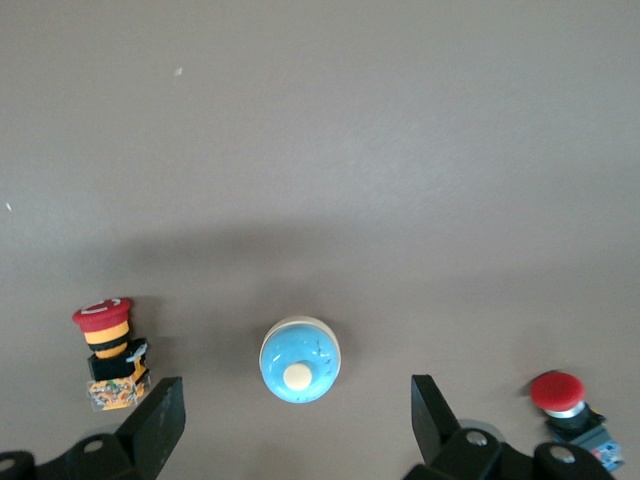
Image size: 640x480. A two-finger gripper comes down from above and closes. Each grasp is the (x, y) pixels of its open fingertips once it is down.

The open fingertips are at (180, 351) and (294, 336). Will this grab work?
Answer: No

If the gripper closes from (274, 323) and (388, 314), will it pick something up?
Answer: No

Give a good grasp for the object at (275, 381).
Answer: [[247, 351], [353, 358]]

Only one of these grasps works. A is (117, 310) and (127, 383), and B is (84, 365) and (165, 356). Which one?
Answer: B

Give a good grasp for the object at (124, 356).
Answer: [[84, 353], [161, 345]]

